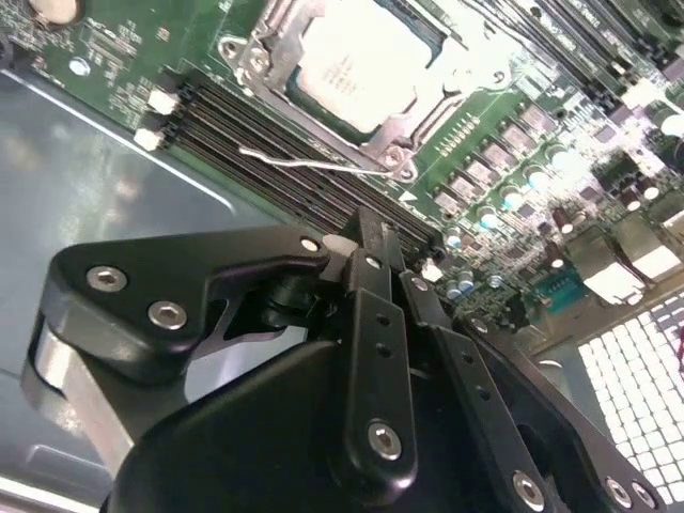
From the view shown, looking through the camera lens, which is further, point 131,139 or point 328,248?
point 131,139

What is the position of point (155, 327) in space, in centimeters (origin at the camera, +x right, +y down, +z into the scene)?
(-2.9, 1.2, 6.7)

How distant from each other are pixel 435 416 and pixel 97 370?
6.0 centimetres

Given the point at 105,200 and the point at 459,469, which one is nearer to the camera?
the point at 459,469

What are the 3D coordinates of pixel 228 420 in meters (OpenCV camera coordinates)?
(-0.017, 0.025, 0.062)

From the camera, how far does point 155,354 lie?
6.5cm

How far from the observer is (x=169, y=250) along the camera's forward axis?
84mm

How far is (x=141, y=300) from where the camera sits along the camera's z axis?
70 millimetres

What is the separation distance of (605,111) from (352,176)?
10.7 centimetres

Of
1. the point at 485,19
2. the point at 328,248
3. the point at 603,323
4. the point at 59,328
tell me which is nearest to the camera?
the point at 59,328

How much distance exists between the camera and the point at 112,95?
0.193 metres

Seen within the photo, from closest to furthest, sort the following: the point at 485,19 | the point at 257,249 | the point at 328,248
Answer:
1. the point at 257,249
2. the point at 328,248
3. the point at 485,19

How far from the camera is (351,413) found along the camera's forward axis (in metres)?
0.064

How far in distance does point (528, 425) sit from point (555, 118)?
137 mm

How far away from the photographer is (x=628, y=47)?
15.5cm

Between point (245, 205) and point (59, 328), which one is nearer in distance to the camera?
point (59, 328)

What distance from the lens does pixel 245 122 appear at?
193mm

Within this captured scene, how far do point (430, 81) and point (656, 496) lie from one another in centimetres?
14.7

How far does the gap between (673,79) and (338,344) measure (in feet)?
0.509

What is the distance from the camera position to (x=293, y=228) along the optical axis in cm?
11.3

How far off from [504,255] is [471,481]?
17.8 centimetres

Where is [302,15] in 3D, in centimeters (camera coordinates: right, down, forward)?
(-1.4, -9.0, 15.8)

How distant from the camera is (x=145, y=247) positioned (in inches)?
3.22
